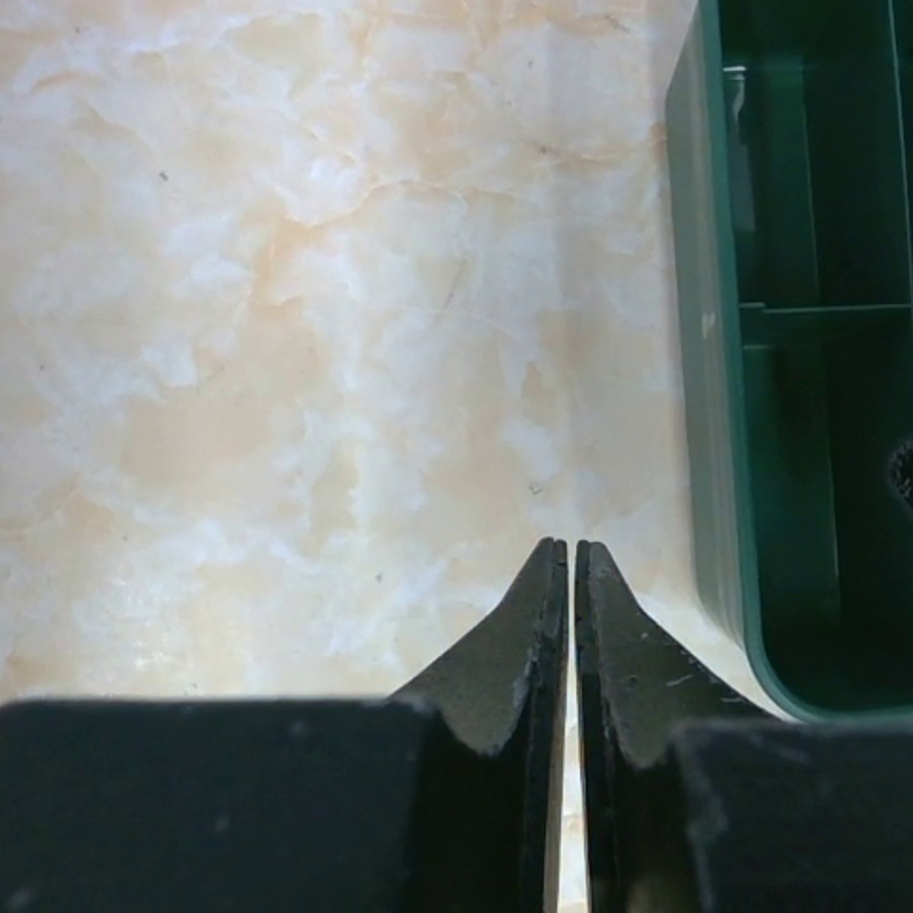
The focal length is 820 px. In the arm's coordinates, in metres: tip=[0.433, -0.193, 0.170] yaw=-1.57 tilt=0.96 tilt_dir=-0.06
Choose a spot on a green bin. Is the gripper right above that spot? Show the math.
Green bin: pixel (879, 118)
Going straight down, the gripper lands at: (533, 547)
Error right in the image ~ 0.113 m
Error up in the image ~ 0.144 m
Image right, in the arm's axes = (cos(yaw), sin(yaw)) = (cos(-1.57), sin(-1.57)) = (0.001, -1.000)
Image up, in the arm's axes = (-sin(yaw), cos(yaw)) = (1.000, 0.001)
Move = error right * image right + error up * image up = 0.113 * (0.001, -1.000) + 0.144 * (1.000, 0.001) = (0.144, -0.113) m
Target = tip + move = (0.433, -0.193) + (0.144, -0.113) = (0.577, -0.306) m
Distance to move = sqrt(0.144**2 + (-0.113)**2) = 0.183 m
Lined up (within 0.02 m)? 0.183 >= 0.02, so no
